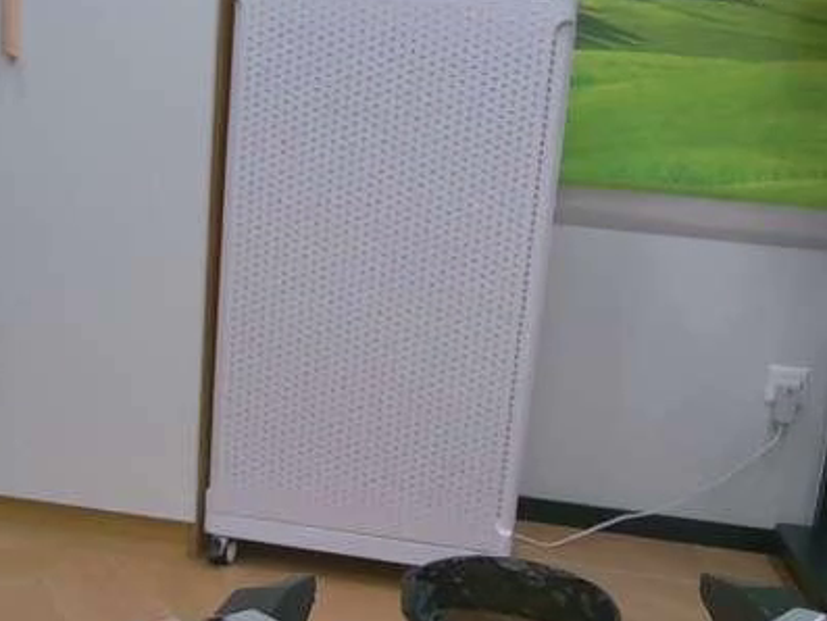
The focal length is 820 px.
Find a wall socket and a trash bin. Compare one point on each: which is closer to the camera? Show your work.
Wall socket: at (786, 380), depth ≈ 180.4 cm
Trash bin: at (471, 607), depth ≈ 99.3 cm
Comparison: 99.3 < 180.4
Answer: trash bin
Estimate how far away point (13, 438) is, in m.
1.506
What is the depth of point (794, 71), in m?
1.703
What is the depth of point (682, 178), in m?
1.769
